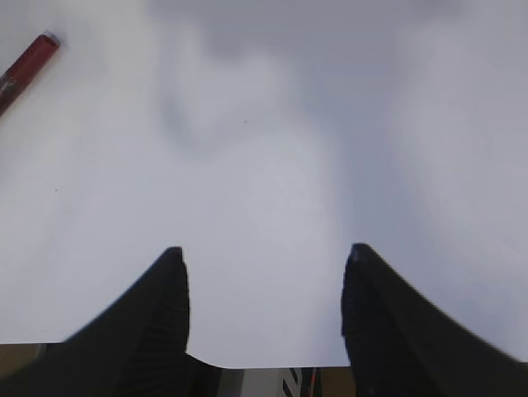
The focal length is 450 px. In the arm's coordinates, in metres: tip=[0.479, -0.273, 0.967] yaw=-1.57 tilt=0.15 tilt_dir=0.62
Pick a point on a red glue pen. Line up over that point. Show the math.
Red glue pen: pixel (10, 87)
Where the gripper would land: (281, 121)
Gap right in the image ≈ -0.165 m
Gap up in the image ≈ 0.020 m
Image right, in the arm's axes = (cos(yaw), sin(yaw)) = (cos(-1.57), sin(-1.57)) = (0.001, -1.000)
Image up, in the arm's axes = (-sin(yaw), cos(yaw)) = (1.000, 0.001)
Move = gap right × image right + gap up × image up = -0.165 × (0.001, -1.000) + 0.020 × (1.000, 0.001) = (0.020, 0.165) m
Goal = tip + move = (0.479, -0.273) + (0.020, 0.165) = (0.499, -0.108) m
Length of the move = √(0.020² + 0.165²) = 0.166 m
Lined up before the move (within 0.02 m)? 0.166 ≥ 0.02, so no
